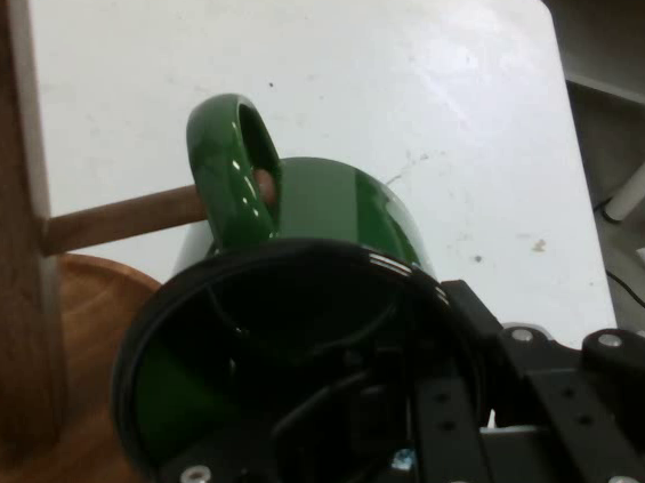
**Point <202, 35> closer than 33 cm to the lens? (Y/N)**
N

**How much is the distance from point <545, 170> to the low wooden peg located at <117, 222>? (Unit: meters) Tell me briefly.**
The estimated distance from the low wooden peg located at <117, 222> to point <545, 170> is 0.345 m.

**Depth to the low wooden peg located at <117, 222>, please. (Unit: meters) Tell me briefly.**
The low wooden peg located at <117, 222> sits 0.200 m from the camera.

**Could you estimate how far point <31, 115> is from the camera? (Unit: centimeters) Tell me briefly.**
Point <31, 115> is at a depth of 17.6 cm.

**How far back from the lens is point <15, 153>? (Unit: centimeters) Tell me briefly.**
The camera is separated from point <15, 153> by 17.2 cm.

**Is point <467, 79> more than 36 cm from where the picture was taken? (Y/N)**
Y

